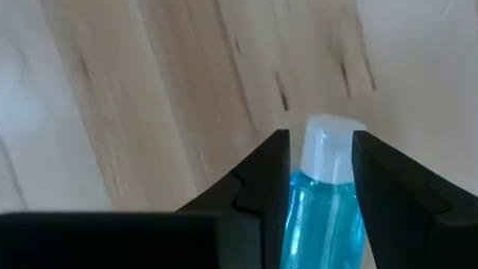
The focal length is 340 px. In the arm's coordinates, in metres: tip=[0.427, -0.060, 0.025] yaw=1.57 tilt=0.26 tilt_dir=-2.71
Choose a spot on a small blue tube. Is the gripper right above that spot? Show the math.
Small blue tube: at (323, 200)
Spot straight below the gripper: (323, 121)
Offset right in the image ~ 0.000 m
Offset up in the image ~ -0.031 m
Image right, in the arm's axes = (cos(yaw), sin(yaw)) = (cos(1.57), sin(1.57)) = (0.001, 1.000)
Image up, in the arm's axes = (-sin(yaw), cos(yaw)) = (-1.000, 0.001)
Move = offset right * image right + offset up * image up = 0.000 * (0.001, 1.000) + (-0.031) * (-1.000, 0.001) = (0.031, 0.000) m
Target = tip + move = (0.427, -0.060) + (0.031, 0.000) = (0.458, -0.060) m
Length of the move = sqrt(0.031**2 + 0.000**2) = 0.031 m
Lined up (within 0.02 m)? 0.031 >= 0.02, so no
